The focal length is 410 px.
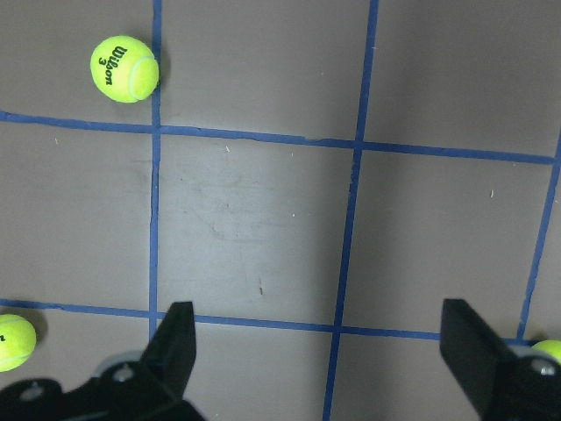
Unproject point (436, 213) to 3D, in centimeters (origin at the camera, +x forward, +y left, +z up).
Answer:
(50.1, -18.2, -0.5)

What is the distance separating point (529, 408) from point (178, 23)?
48.1cm

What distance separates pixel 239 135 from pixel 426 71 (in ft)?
0.742

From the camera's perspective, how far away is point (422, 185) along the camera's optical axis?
49.4 cm

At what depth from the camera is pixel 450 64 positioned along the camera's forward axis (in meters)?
0.466

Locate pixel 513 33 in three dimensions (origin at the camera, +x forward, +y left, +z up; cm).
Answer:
(45.9, -25.3, 19.7)

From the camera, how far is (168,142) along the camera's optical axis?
484 millimetres

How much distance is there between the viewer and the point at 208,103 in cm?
47.5

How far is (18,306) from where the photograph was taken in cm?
52.7

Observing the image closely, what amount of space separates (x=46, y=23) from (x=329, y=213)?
387 mm

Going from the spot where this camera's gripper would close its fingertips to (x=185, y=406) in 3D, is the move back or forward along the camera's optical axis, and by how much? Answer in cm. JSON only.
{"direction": "back", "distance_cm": 7.9}

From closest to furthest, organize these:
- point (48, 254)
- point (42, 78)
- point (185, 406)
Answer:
point (185, 406)
point (42, 78)
point (48, 254)

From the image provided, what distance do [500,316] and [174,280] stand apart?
419 mm

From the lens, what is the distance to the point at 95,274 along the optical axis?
518mm

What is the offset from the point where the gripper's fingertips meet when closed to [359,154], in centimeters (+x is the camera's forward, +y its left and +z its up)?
(32.7, -7.4, 10.3)

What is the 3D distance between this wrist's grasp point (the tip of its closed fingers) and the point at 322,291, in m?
0.370

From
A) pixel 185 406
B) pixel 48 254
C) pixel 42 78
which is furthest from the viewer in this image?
pixel 48 254

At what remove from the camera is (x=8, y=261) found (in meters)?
0.514

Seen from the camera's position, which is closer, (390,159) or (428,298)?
(390,159)

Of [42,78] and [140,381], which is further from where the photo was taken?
[42,78]

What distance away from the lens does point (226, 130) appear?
481 millimetres

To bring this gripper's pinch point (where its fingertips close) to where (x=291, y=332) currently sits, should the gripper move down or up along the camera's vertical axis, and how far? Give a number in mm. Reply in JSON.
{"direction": "down", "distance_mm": 122}

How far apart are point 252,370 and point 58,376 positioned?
0.261m

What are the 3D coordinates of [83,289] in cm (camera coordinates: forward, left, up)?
(52.2, 26.0, -10.3)

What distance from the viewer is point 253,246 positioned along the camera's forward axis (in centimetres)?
51.0

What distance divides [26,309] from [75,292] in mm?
70

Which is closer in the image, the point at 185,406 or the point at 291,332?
the point at 185,406
